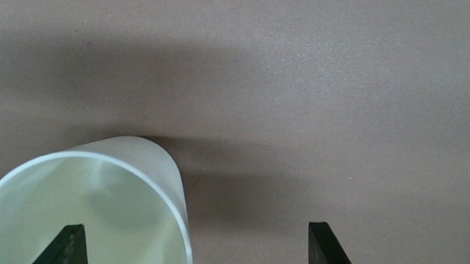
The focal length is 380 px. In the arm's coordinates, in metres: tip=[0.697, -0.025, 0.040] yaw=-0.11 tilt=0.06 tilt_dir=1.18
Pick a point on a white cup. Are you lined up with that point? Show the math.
White cup: at (118, 186)
Spot straight below the gripper: (196, 228)
Error right in the picture ≈ -0.044 m
Error up in the picture ≈ 0.006 m
Picture right, in the arm's axes = (cos(yaw), sin(yaw)) = (cos(-0.11), sin(-0.11)) = (0.994, -0.110)
Picture up, in the arm's axes = (-sin(yaw), cos(yaw)) = (0.110, 0.994)
Move = error right × picture right + error up × picture up = -0.044 × (0.994, -0.110) + 0.006 × (0.110, 0.994) = (-0.043, 0.011) m
Goal = tip + move = (0.697, -0.025) + (-0.043, 0.011) = (0.654, -0.014) m
Length of the move = √((-0.043)² + 0.011²) = 0.044 m
Lined up (within 0.02 m)? 0.044 ≥ 0.02, so no
